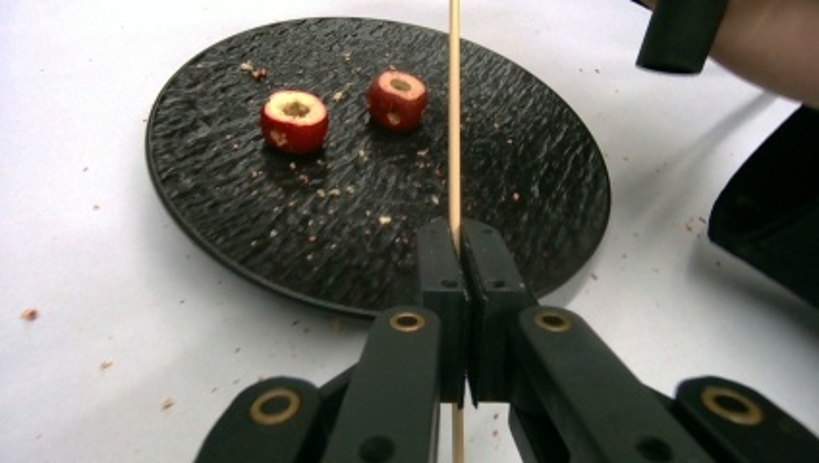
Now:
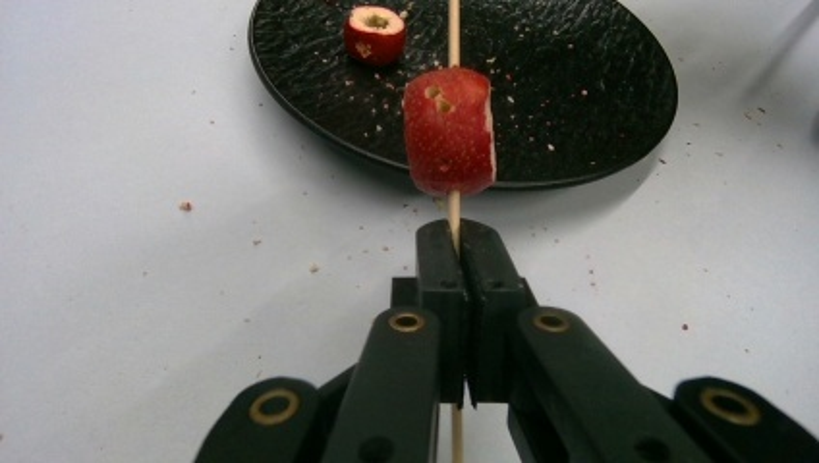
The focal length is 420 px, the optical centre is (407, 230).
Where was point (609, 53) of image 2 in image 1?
[548, 153]
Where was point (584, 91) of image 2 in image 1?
[516, 195]
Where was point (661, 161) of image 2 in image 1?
[593, 276]
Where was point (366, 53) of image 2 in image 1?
[281, 141]
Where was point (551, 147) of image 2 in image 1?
hidden
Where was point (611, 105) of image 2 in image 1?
[541, 213]
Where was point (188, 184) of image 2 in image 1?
[43, 284]
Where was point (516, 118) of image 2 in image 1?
hidden
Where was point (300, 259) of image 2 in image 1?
[153, 390]
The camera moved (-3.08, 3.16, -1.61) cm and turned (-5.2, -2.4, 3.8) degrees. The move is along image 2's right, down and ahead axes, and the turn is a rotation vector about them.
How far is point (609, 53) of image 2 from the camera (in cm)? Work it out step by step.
Match in image 1: (548, 153)
Lens distortion: small
Without the rotation = (548, 153) rotated by (5.2, 2.4, -3.8) degrees = (564, 101)
Parallax in y = 101 − 53 = 48 px
Pixels from centre = 101 − 230 = -129 px
Depth = (focal length × move down − pixels from centre × move ahead) ÷ parallax = (420 × 3.16 − (-129) × (-1.61)) ÷ 48 = (1327.2 − 207.69) ÷ 48 = 1119.51 ÷ 48 = 23.3 cm
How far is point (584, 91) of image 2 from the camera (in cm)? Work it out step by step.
Match in image 1: (516, 195)
Lens distortion: small
Without the rotation = (516, 195) rotated by (5.2, 2.4, -3.8) degrees = (533, 148)
Parallax in y = 148 − 91 = 57 px
Pixels from centre = 148 − 230 = -82 px
Depth = (focal length × move down − pixels from centre × move ahead) ÷ parallax = (420 × 3.16 − (-82) × (-1.61)) ÷ 57 = (1327.2 − 132.02) ÷ 57 = 1195.18 ÷ 57 = 21.0 cm
